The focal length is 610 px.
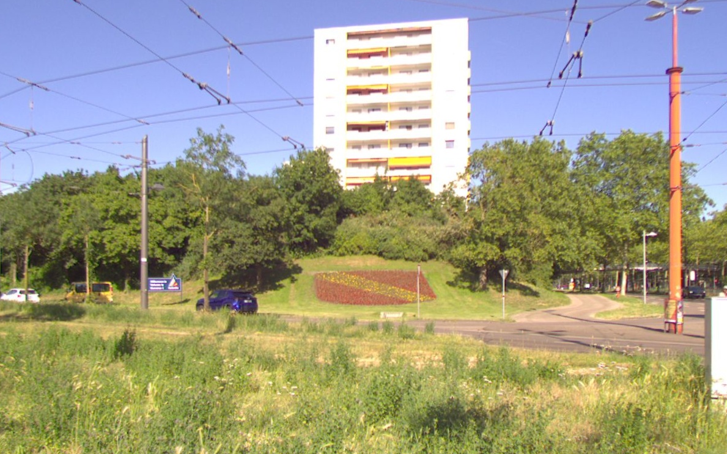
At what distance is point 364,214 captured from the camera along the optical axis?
2339 inches

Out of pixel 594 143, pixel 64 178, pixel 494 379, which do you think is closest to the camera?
pixel 494 379

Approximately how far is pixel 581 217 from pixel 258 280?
4090cm

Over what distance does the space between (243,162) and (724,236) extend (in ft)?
245

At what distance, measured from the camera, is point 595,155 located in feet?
251

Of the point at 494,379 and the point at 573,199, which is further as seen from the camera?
the point at 573,199

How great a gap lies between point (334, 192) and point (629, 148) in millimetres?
37303

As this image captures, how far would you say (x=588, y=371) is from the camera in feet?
35.8

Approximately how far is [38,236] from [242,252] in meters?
12.9

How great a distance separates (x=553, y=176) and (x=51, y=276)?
59.7 m

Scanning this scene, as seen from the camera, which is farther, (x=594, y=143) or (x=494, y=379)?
(x=594, y=143)

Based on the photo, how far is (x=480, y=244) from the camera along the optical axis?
4591 centimetres

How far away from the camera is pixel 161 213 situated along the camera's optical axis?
179 ft

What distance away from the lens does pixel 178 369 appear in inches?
308

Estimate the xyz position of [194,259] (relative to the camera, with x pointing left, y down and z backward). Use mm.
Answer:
(15310, 2867, -54581)

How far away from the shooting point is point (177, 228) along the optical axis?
54864mm

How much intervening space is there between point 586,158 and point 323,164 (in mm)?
37815

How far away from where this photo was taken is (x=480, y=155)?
155ft

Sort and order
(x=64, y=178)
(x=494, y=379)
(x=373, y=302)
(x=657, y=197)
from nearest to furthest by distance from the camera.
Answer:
(x=494, y=379), (x=373, y=302), (x=64, y=178), (x=657, y=197)

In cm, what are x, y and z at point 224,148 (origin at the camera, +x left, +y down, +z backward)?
(581, -313, -2555)

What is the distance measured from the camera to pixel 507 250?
4769cm

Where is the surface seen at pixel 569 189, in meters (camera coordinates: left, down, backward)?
(-24.23, -4.19, -73.08)

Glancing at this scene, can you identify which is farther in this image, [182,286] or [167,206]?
[167,206]
